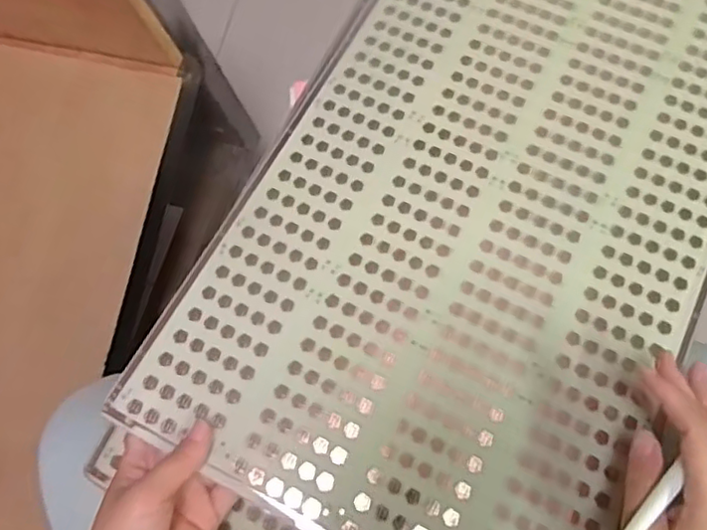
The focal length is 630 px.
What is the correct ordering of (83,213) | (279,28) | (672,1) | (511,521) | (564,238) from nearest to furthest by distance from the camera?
(511,521), (564,238), (672,1), (83,213), (279,28)

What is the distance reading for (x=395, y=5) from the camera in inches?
20.72

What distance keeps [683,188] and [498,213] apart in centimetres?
13.8

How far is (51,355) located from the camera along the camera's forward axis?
2.008 ft

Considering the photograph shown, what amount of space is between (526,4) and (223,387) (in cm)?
39.2

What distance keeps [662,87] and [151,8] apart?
1.426 feet

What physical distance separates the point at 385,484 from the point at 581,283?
19.3 centimetres

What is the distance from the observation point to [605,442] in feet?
1.355

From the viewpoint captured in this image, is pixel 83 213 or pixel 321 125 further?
pixel 83 213

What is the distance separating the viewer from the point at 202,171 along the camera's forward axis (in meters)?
0.758

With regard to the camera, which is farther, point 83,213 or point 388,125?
point 83,213

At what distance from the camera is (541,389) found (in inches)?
16.72

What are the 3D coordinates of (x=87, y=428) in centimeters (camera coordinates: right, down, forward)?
(-21.9, 13.4, 53.5)

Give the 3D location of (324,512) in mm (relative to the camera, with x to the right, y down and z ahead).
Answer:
(-17, 155, 405)

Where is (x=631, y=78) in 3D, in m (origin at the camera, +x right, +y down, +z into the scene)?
(0.224, -0.150, 0.494)

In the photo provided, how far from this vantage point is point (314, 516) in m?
0.404

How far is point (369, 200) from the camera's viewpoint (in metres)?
0.474

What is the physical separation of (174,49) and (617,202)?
408 millimetres

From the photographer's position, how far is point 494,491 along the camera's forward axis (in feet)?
1.327

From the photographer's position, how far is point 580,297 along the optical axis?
0.444 meters

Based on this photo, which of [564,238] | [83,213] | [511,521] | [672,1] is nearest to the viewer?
[511,521]

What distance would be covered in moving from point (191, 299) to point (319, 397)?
114mm
